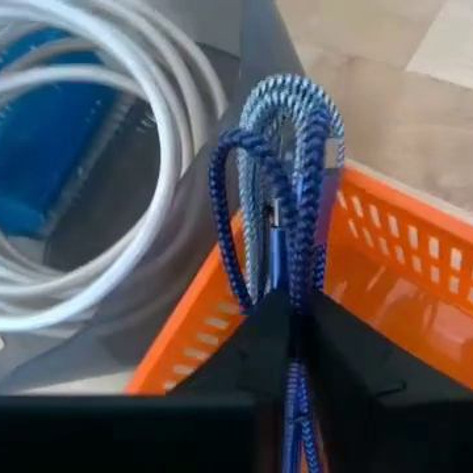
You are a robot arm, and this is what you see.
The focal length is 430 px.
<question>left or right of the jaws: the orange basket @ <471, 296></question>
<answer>I'm going with right.</answer>
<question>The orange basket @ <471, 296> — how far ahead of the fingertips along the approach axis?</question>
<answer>Approx. 2.9 cm.</answer>
